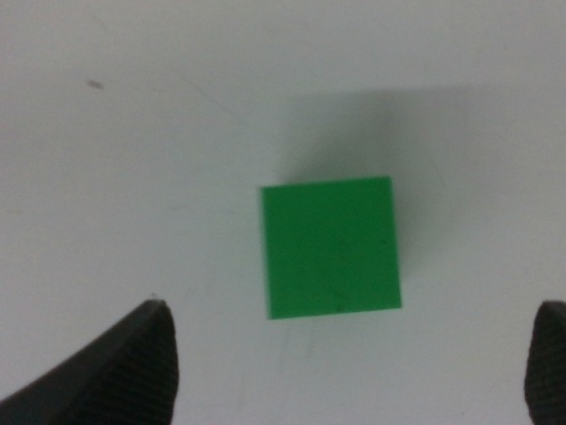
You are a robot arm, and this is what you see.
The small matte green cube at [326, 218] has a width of 2.0 inches.
